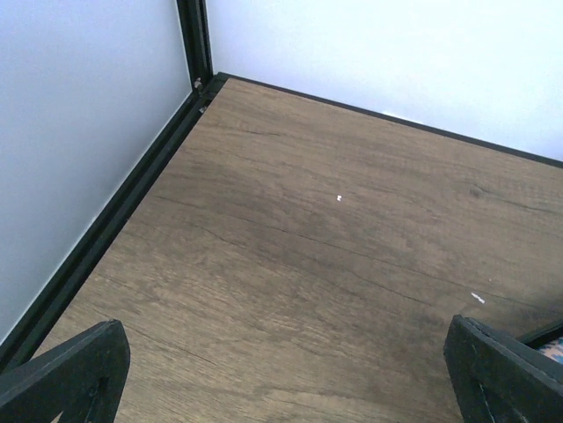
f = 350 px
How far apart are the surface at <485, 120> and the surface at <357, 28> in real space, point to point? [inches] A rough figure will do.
Around 9 inches

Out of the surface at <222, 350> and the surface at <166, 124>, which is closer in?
The surface at <222, 350>

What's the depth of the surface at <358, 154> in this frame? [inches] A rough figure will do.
Around 18 inches

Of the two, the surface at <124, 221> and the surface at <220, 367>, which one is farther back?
The surface at <124, 221>

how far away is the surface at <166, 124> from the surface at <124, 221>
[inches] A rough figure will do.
Around 8 inches

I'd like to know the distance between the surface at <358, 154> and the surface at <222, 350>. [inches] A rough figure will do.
Around 12 inches

